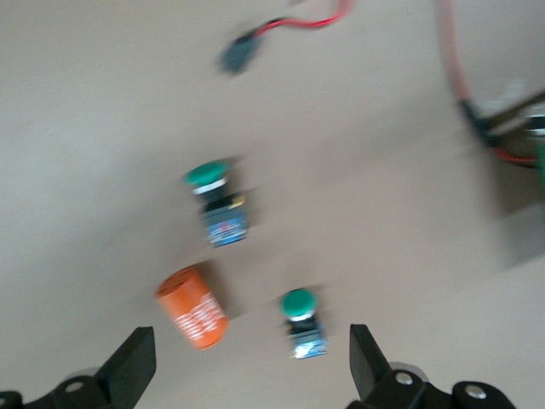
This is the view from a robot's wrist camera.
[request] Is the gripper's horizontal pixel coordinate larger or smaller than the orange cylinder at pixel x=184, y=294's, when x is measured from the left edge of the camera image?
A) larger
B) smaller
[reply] A)
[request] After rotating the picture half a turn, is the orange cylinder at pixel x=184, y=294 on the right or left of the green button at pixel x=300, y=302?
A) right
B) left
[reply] A)
